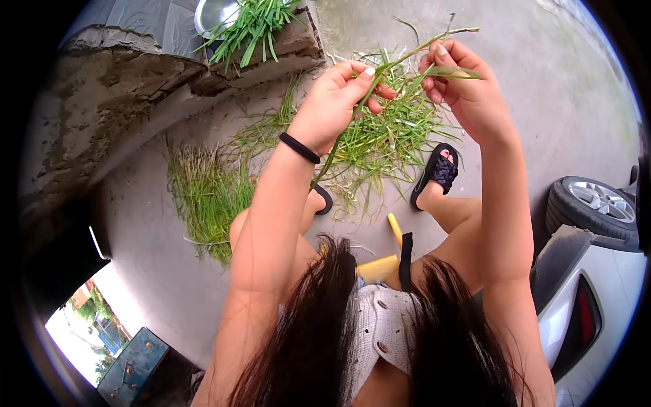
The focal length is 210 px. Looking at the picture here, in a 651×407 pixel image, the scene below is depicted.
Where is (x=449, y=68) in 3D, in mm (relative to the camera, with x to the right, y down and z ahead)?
(107, -127, 143)

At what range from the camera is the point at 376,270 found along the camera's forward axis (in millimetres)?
533

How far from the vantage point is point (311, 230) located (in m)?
0.795

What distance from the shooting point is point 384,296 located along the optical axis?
0.301 meters

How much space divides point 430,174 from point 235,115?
0.737 metres

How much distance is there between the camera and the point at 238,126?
696mm

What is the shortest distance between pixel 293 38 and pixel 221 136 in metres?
0.496

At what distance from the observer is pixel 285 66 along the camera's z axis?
51.5cm

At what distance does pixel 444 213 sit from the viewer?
43.1 cm

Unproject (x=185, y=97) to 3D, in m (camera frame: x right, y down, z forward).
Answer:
(-0.477, -0.336, 0.469)

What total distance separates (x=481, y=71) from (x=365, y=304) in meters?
0.324

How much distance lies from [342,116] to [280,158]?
72 millimetres

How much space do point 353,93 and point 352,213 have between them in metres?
0.595

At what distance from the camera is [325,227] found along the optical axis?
790 millimetres

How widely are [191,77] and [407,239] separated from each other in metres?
0.849

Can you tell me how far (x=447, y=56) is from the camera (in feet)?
0.456

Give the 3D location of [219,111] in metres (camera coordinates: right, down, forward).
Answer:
(-0.475, -0.376, 0.694)

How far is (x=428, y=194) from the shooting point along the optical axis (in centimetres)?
59.4
